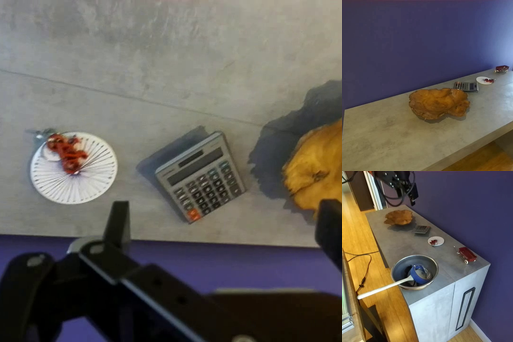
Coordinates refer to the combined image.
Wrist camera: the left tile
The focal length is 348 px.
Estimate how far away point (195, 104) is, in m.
0.433
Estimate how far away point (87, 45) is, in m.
0.359
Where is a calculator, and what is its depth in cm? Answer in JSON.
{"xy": [203, 179], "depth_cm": 48.5}
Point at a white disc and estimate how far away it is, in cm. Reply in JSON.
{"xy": [88, 183], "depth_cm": 44.8}
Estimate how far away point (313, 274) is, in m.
0.650
